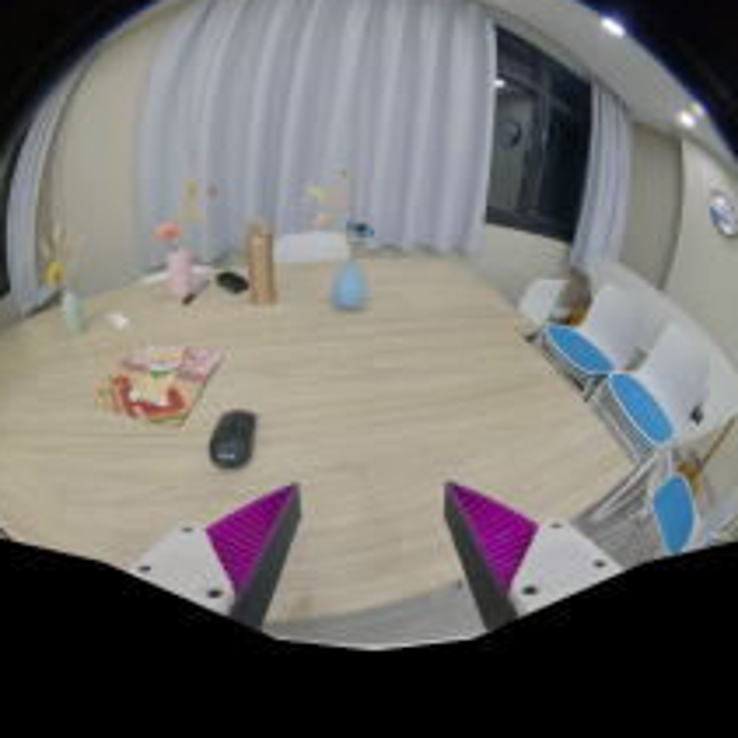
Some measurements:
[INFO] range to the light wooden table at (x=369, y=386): 53.4 cm.
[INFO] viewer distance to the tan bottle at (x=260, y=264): 66.8 cm.
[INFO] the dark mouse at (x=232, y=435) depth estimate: 37.7 cm.
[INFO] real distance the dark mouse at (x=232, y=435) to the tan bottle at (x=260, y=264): 45.2 cm.
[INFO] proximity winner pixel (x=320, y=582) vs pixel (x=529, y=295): Pixel (x=320, y=582).
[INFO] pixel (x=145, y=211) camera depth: 92.7 cm.
